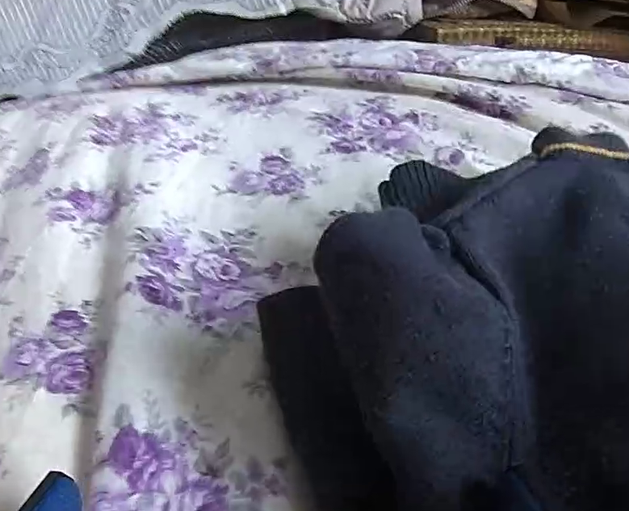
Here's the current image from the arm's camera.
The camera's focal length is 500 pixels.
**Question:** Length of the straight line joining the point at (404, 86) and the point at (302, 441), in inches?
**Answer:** Estimated: 11.0 inches.

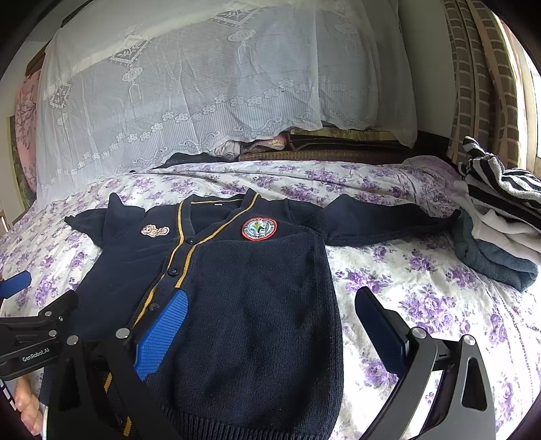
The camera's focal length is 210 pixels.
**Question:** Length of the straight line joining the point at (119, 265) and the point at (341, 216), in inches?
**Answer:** Estimated: 13.1 inches.

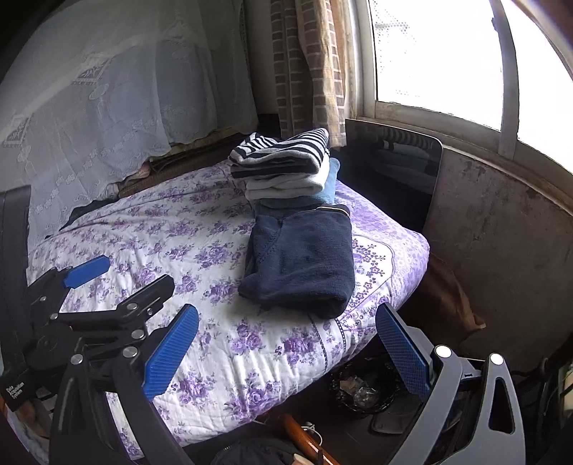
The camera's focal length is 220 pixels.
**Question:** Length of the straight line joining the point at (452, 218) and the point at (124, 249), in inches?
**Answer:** Estimated: 37.2 inches.

